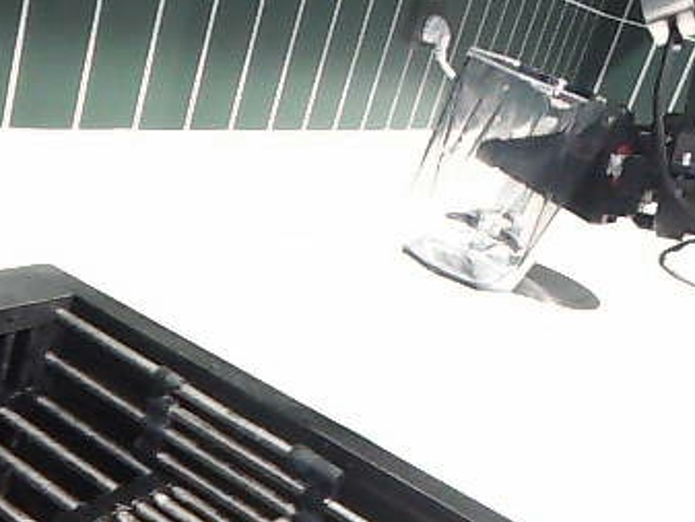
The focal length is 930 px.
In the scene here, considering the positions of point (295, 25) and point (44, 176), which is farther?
point (295, 25)

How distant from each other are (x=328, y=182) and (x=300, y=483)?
702 millimetres

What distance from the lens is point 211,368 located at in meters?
0.548

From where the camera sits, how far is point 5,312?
1.751ft

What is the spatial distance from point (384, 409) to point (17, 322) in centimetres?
23.1

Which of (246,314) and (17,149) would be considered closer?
(246,314)

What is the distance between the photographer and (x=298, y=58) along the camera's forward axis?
3.421 feet

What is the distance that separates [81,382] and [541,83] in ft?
1.050

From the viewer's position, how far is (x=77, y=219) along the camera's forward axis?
744mm

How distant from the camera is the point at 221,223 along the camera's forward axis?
0.857 meters

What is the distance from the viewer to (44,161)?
73.9 centimetres

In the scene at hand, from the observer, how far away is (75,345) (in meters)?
0.574

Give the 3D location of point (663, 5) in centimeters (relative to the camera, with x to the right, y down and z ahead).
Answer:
(15.9, -13.0, 50.1)

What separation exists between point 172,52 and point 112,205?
0.505ft

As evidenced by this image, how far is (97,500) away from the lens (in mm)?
504

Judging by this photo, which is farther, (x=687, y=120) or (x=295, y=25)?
(x=295, y=25)

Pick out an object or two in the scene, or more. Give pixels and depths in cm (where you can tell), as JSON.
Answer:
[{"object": "clear glass mug", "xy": [485, 174]}, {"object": "white countertop", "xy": [265, 277], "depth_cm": 75.4}]

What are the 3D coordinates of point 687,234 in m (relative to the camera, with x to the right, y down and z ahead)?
(0.169, -0.013, 0.490)
